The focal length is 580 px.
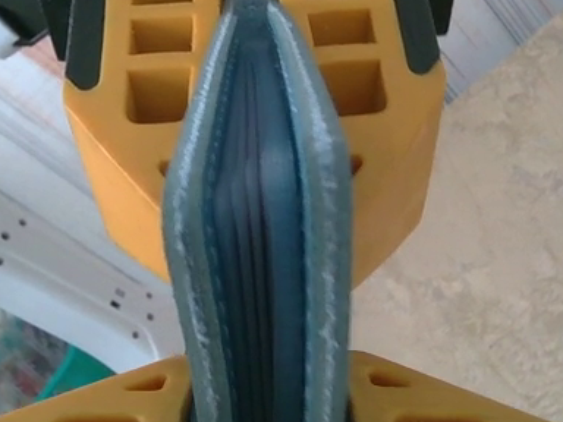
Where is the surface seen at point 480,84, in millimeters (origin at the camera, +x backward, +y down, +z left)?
(-637, -141, -220)

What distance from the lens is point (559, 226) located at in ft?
1.498

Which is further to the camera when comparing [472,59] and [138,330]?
[472,59]

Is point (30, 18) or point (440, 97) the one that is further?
point (30, 18)

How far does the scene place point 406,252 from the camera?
0.564m

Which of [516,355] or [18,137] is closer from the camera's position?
[516,355]

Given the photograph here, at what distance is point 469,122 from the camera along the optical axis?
611 millimetres

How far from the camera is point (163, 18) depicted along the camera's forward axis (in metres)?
0.093

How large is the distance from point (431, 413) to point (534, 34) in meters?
0.636

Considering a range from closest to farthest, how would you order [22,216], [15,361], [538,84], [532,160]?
1. [22,216]
2. [532,160]
3. [538,84]
4. [15,361]

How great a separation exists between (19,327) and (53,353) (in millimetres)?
89

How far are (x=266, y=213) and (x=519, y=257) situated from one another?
1.508 feet

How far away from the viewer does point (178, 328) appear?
1.483ft

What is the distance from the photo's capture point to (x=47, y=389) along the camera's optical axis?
71.8 cm

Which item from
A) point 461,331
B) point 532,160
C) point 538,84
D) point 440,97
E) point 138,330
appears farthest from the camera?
point 538,84

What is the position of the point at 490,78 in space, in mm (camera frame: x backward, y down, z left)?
(-627, -145, -228)

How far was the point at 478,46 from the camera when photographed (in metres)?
0.678

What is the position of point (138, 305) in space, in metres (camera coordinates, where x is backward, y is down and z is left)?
(-0.439, 0.071, 0.108)

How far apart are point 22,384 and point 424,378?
2.832 ft

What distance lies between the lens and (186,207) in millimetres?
48

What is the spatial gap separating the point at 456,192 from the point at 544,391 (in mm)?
220

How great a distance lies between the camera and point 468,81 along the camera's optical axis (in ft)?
2.308

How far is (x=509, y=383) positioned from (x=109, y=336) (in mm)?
284
